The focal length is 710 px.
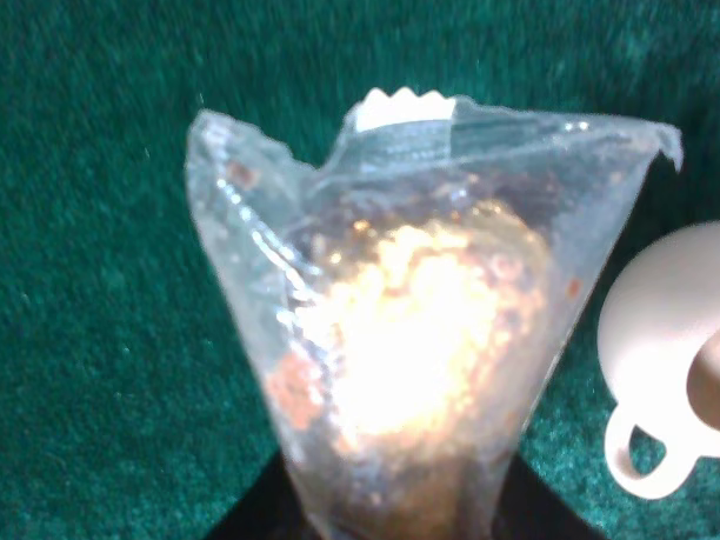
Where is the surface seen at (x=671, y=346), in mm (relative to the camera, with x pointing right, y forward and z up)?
(107, 247, -26)

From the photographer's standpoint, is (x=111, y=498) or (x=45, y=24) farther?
(x=45, y=24)

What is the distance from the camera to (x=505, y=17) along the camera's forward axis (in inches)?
10.16

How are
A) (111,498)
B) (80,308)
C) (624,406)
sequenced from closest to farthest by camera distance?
(111,498) < (624,406) < (80,308)

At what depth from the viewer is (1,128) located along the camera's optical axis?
10.74 inches

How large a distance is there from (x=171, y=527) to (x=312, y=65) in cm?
22.3

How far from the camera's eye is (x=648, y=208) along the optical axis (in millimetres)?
284

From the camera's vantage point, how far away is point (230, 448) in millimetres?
324

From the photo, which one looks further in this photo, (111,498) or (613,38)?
(613,38)

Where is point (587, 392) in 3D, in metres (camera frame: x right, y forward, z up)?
(0.100, 0.313, -0.054)

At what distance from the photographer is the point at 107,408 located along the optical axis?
31.6 cm

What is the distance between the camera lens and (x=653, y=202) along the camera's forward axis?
28.3 cm

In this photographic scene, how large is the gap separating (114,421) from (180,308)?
64 millimetres

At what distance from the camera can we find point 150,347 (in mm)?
306

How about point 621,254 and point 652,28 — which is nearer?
point 652,28

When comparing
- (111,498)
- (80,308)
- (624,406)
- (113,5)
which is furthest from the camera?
(80,308)

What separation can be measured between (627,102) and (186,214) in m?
0.175

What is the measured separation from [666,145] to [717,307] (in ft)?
0.232

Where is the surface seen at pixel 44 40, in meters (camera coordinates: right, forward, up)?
(-0.114, 0.261, 0.083)

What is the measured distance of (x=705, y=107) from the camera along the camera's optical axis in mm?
270

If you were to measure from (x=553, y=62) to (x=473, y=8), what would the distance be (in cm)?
3.6

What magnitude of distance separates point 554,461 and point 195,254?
185mm

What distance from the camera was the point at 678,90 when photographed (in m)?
0.267
